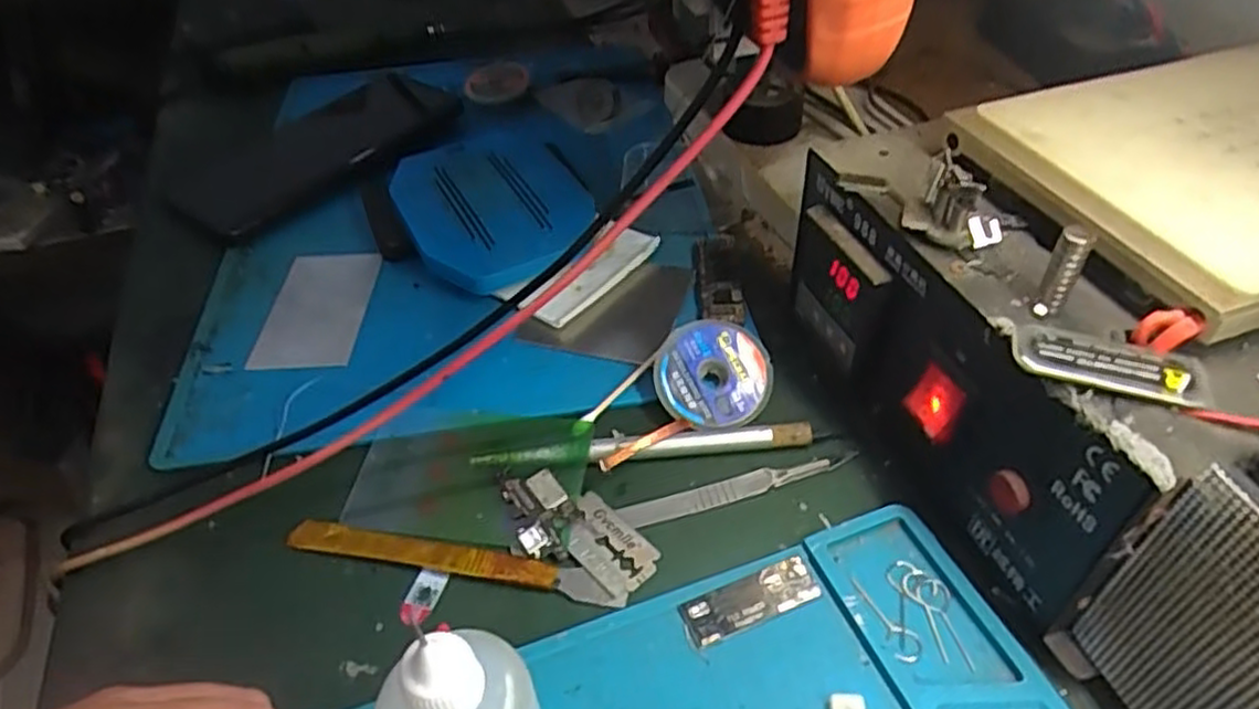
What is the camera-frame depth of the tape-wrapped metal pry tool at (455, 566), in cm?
26.1
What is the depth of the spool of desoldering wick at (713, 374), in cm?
30.3
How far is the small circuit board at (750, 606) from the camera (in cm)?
24.5
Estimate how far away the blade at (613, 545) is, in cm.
26.4
